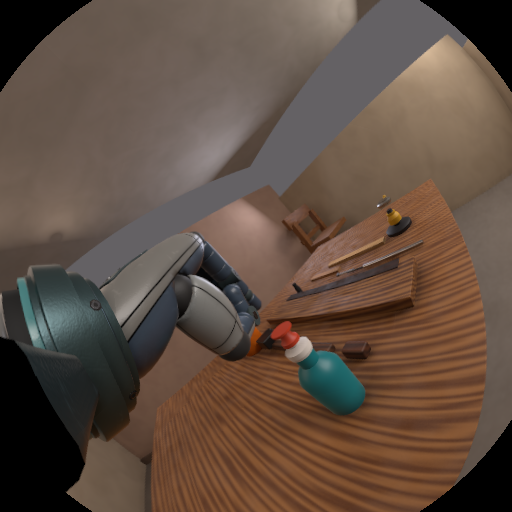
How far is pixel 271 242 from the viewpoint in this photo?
99.63 inches

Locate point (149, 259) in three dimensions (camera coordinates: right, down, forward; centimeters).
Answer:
(-4.8, 0.2, 7.3)

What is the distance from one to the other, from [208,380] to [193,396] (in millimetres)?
89

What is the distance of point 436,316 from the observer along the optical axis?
172mm

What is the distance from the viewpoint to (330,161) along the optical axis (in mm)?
1969

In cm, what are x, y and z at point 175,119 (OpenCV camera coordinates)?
(-64.8, -109.8, 108.5)

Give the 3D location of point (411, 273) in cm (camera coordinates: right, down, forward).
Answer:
(30.4, 3.4, 26.6)

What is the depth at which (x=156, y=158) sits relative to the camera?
133.1cm

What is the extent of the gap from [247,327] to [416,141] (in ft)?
7.539

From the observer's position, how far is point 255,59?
2.902 feet

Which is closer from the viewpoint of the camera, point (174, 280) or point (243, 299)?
point (174, 280)

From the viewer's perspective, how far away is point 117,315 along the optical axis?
4.5 cm

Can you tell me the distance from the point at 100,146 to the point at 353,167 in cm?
249.3

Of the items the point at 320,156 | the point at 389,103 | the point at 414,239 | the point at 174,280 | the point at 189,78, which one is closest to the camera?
the point at 174,280

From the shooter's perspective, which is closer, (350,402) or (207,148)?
(350,402)

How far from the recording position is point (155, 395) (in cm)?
128.3

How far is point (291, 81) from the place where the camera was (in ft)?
4.496

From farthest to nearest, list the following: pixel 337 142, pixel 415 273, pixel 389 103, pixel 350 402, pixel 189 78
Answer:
1. pixel 337 142
2. pixel 389 103
3. pixel 189 78
4. pixel 415 273
5. pixel 350 402

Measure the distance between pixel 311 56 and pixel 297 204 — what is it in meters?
2.146

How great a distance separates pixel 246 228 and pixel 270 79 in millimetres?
1868

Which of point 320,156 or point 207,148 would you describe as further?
point 320,156

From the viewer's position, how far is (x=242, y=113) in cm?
153.8

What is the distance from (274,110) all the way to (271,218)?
1.558 meters
